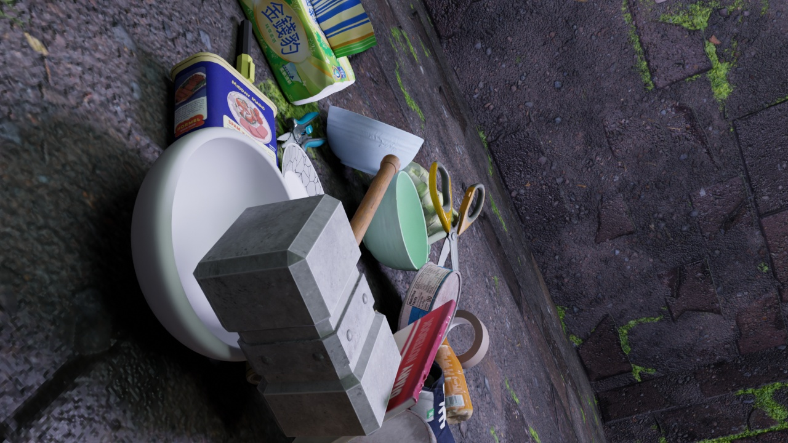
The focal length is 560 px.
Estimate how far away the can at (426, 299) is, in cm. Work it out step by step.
Opposite edges: (429, 261), (408, 325)
True span ≈ 9.9 cm
Span in pixels = √((429 − 408)² + (325 − 261)²) = 67 px
Depth = focal length × true span ÷ span in pixels = 560 × 9.9 ÷ 67 = 82.7 cm
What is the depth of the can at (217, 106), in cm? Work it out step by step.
Opposite edges: (173, 67), (277, 165)
True span ≈ 13.9 cm
Span in pixels = √((277 − 173)² + (165 − 67)²) = 143 px
Depth = focal length × true span ÷ span in pixels = 560 × 13.9 ÷ 143 = 54.4 cm
